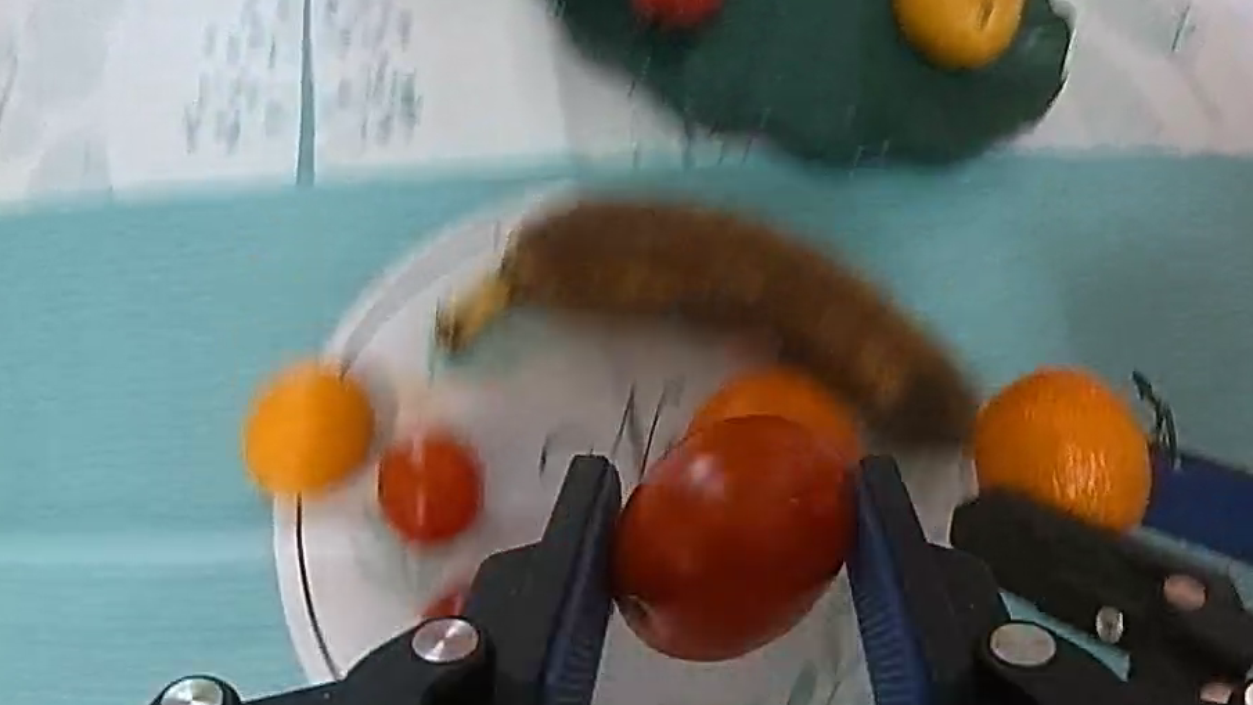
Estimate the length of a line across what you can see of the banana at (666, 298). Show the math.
True span ≈ 12.8 cm
Edge pixels: (498, 265), (948, 354)
Span in the image = √((948 − 498)² + (354 − 265)²) = 459 px
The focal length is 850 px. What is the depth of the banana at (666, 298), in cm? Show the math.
Distance from the camera = focal length × true span / span in the image = 850 × 12.8 / 459 = 23.7 cm
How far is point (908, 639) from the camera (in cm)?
7.9
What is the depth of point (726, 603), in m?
0.104
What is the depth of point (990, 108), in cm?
31.1
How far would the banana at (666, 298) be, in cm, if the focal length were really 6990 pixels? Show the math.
Distance from the camera = focal length × true span / span in the image = 6990 × 12.8 / 459 = 194.9 cm
